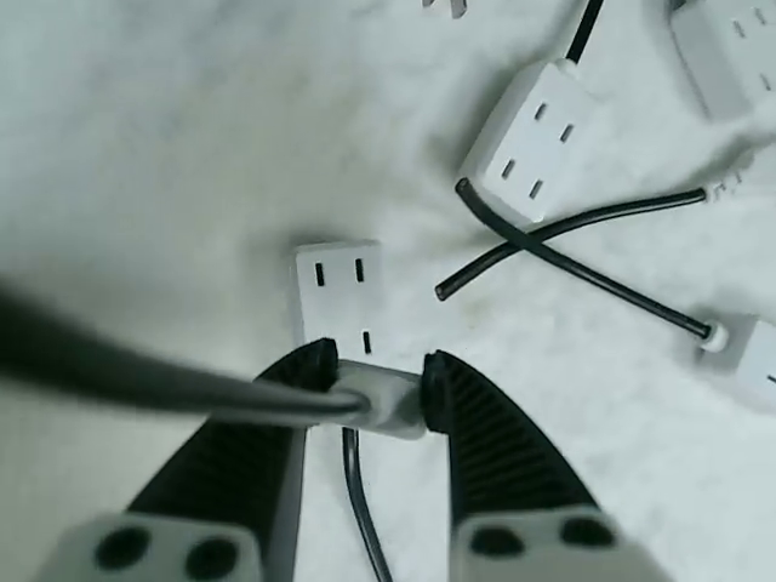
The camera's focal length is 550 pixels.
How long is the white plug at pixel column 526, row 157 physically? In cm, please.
In the real world, the longest dimension of the white plug at pixel column 526, row 157 is about 5.2 cm.
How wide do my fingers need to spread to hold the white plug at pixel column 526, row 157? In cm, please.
The true width of the white plug at pixel column 526, row 157 is 3.7 cm.
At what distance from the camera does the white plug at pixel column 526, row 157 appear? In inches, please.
The depth of the white plug at pixel column 526, row 157 is 7.3 in.
